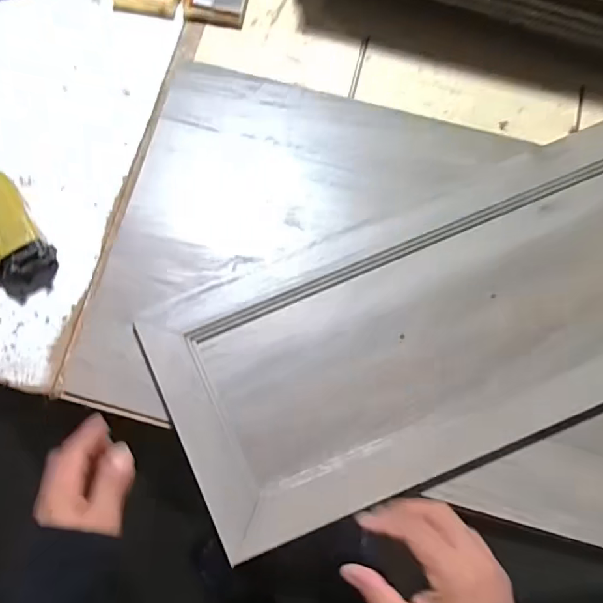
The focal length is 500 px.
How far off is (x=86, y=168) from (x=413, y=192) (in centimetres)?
32.7

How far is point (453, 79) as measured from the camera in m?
0.582

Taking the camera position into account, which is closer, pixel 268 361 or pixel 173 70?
pixel 268 361

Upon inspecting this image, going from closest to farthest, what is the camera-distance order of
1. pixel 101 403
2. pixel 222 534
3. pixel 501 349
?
pixel 222 534 < pixel 101 403 < pixel 501 349

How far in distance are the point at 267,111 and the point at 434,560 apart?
0.438 meters

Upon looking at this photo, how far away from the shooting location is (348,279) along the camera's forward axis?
1.555ft

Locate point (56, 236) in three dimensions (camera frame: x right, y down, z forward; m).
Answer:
(-0.241, -0.063, 0.473)

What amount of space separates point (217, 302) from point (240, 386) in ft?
0.262

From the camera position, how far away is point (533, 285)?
51.2 centimetres

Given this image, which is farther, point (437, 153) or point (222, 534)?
point (437, 153)

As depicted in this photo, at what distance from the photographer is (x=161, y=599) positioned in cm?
101.2

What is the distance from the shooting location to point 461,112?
57.1 centimetres

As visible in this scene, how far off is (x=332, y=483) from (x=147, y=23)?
1.677ft

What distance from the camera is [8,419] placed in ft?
3.846

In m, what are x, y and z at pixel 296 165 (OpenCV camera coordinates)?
(-0.008, -0.135, 0.525)

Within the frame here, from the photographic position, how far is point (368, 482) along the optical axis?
0.428 meters

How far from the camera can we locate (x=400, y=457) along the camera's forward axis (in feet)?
1.462

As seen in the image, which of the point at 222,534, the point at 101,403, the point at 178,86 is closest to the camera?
the point at 222,534

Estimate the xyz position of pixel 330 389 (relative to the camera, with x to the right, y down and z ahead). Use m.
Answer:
(0.025, 0.082, 0.460)

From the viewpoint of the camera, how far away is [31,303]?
0.457 m

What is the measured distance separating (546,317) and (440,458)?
0.555 ft

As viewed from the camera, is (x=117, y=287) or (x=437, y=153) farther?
(x=437, y=153)

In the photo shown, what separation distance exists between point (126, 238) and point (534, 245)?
0.393 m
